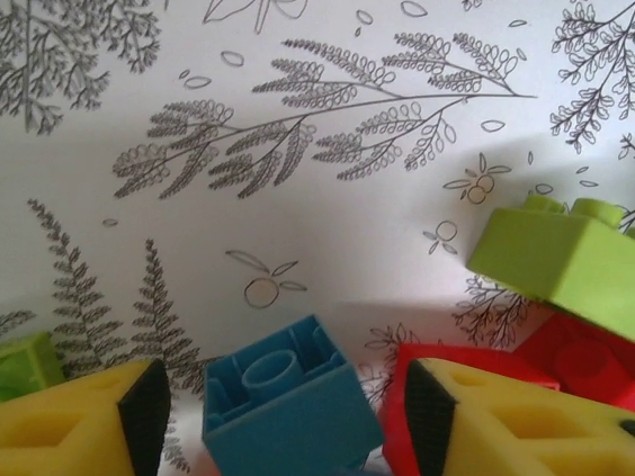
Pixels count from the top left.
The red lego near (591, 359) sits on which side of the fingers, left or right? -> To grasp the red lego near (591, 359), the jaws have to slide right.
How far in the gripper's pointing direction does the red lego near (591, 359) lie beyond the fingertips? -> The forward distance from the fingertips along the gripper's axis to the red lego near (591, 359) is 0.4 inches.
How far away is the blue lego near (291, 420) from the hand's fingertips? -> Measured from the fingertips, the blue lego near (291, 420) is 0.5 inches away.
